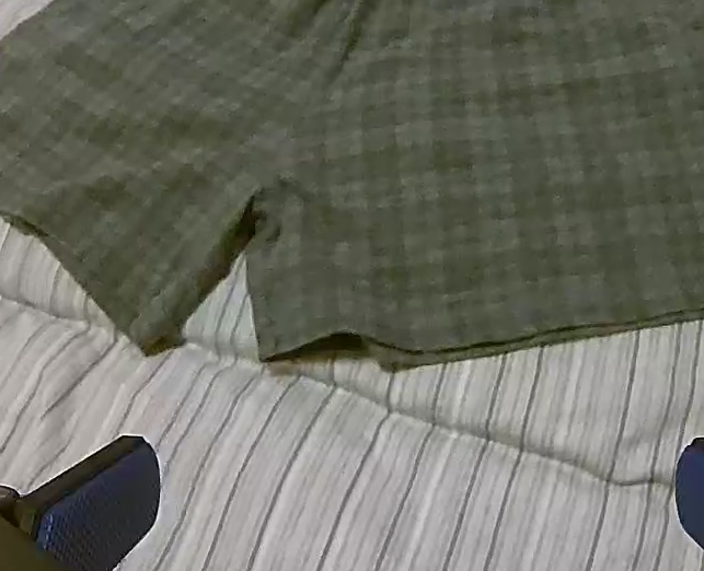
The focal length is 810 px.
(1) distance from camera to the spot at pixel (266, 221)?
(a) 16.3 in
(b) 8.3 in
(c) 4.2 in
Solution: a
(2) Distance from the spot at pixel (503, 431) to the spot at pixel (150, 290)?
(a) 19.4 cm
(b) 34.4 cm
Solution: a
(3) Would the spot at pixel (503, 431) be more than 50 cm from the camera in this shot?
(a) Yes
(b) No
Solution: b
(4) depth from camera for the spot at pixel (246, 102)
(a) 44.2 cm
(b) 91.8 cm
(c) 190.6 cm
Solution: a
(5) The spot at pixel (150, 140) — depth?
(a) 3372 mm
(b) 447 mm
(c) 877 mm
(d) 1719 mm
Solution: b
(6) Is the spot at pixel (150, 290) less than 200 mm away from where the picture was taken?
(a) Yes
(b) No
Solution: b
